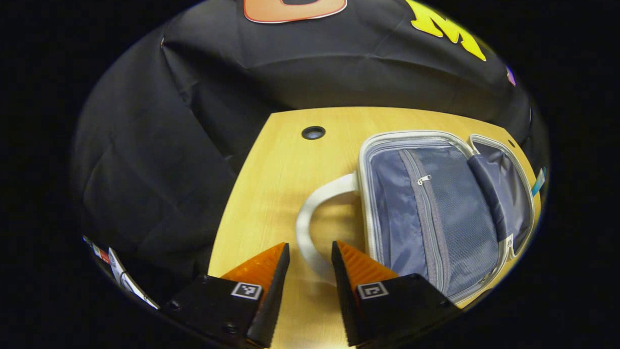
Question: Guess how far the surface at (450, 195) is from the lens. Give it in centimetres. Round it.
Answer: approximately 14 cm

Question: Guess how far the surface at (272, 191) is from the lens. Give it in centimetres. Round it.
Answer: approximately 23 cm

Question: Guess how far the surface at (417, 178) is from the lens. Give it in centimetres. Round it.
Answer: approximately 16 cm

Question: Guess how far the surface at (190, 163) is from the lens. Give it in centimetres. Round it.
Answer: approximately 37 cm

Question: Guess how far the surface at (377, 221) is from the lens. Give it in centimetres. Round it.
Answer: approximately 14 cm

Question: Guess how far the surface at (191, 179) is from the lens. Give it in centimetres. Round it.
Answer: approximately 39 cm

